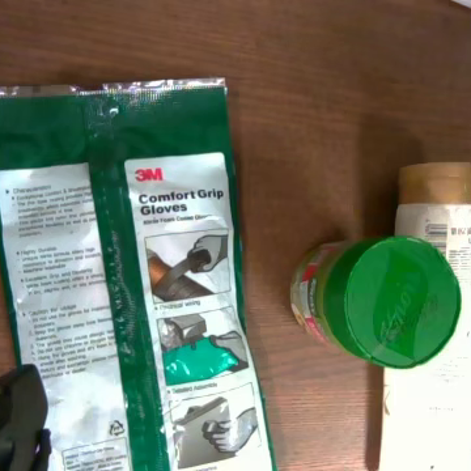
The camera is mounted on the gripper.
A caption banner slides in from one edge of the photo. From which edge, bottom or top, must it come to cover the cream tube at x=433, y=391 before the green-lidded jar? bottom
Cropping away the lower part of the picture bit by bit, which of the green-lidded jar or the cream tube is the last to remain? the green-lidded jar
